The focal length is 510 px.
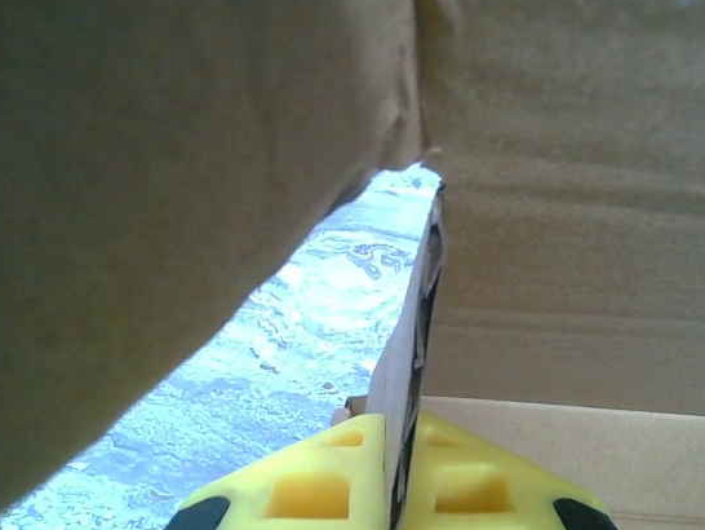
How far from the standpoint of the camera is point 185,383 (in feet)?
0.849

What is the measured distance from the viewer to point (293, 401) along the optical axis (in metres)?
0.253

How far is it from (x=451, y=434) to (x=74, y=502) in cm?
18.6

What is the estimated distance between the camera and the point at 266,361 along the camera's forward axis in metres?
0.275

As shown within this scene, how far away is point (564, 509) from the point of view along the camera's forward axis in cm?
5.9

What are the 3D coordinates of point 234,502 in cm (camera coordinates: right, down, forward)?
(-1.5, 2.9, 6.4)

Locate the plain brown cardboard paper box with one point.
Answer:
[608, 177]

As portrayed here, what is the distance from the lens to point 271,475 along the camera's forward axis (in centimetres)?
7.0

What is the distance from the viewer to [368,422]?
0.086 m

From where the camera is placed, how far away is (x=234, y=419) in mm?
241

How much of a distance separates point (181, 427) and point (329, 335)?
3.72 inches

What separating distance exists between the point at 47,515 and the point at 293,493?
6.96 inches

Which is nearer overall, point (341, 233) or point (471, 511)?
point (471, 511)

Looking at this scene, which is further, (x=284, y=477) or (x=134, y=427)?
(x=134, y=427)

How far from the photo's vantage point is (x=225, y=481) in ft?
0.225

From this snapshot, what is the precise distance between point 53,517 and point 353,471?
0.182m

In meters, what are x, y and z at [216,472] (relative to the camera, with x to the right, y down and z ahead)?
(-0.057, 0.087, 0.217)

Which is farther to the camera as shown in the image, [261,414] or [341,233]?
[341,233]
